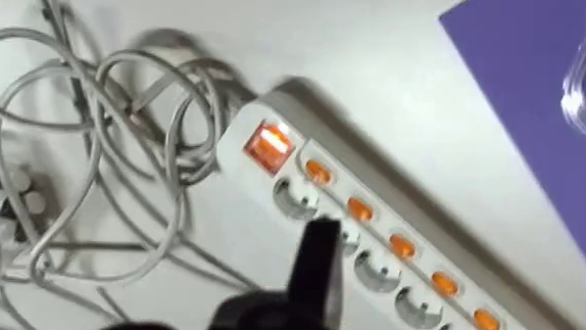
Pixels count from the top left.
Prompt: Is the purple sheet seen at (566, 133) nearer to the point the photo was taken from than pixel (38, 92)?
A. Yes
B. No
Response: A

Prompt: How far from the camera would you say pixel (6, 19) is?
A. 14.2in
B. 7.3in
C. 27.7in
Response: C

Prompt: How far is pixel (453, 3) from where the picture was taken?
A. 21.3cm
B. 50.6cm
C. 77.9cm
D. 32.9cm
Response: B

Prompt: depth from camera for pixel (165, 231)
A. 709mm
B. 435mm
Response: A

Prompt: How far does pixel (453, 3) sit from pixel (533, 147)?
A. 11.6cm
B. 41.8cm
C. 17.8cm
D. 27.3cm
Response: A

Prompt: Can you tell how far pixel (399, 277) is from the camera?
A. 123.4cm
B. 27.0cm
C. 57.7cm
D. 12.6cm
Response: C

